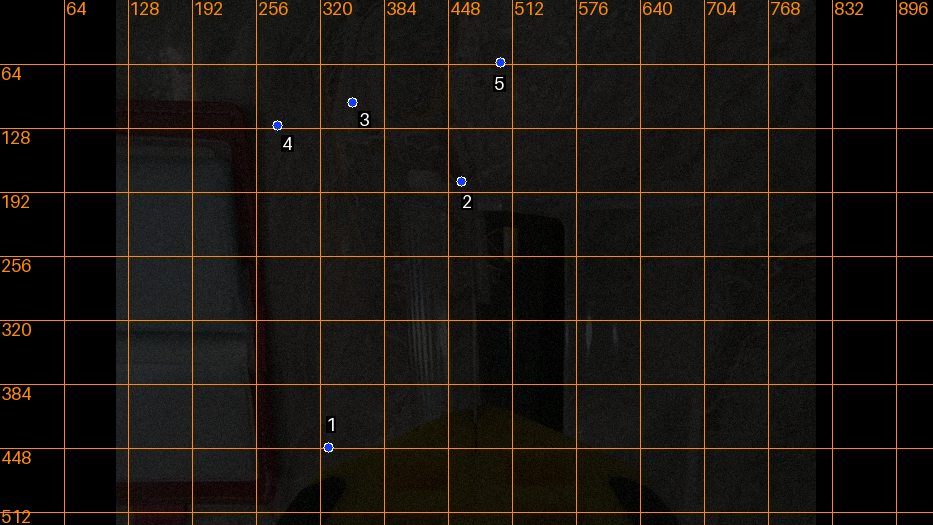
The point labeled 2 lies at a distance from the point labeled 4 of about 2.7 in.
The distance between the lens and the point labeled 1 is 7.1 in.
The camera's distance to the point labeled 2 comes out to 6.2 in.
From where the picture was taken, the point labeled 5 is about 5.9 in away.
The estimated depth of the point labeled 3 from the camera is 5.9 in.
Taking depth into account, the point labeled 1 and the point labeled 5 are 6.6 in apart.
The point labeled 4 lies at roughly 6.0 in from the camera.
